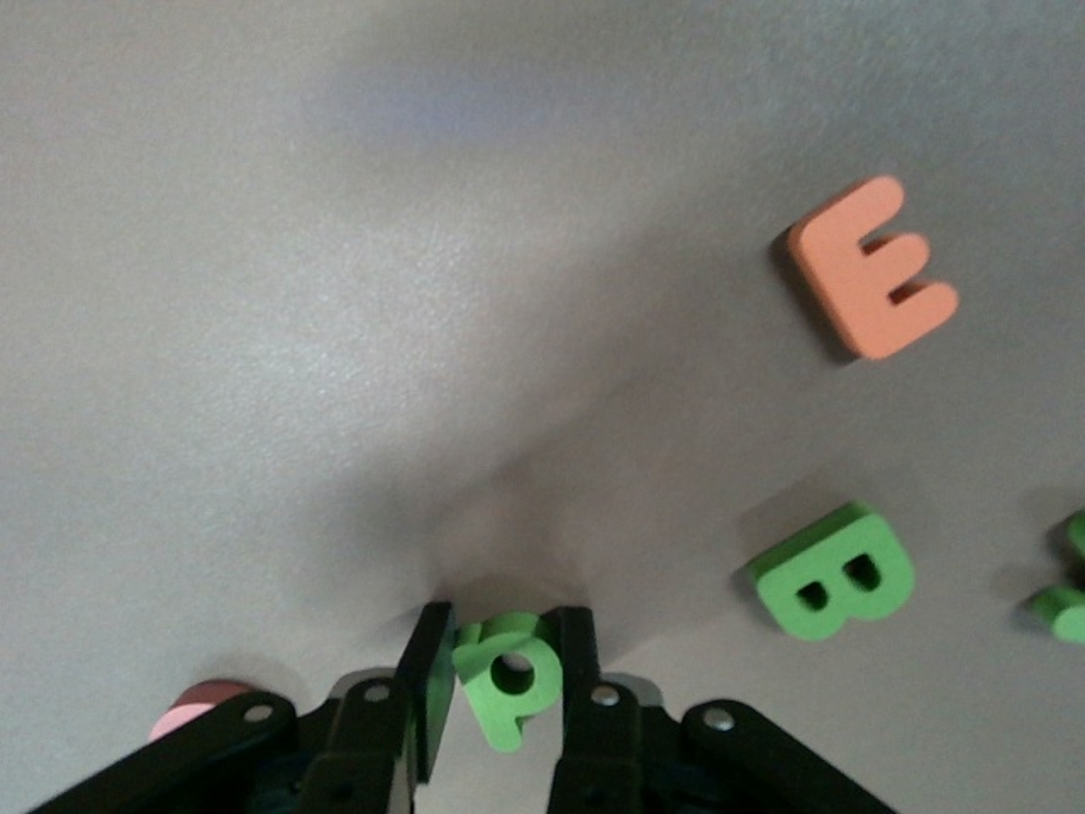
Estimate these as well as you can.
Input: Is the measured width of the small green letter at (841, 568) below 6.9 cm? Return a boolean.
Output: True
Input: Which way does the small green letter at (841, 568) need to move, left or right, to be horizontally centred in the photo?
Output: Left
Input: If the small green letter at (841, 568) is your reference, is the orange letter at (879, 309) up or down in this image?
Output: Up
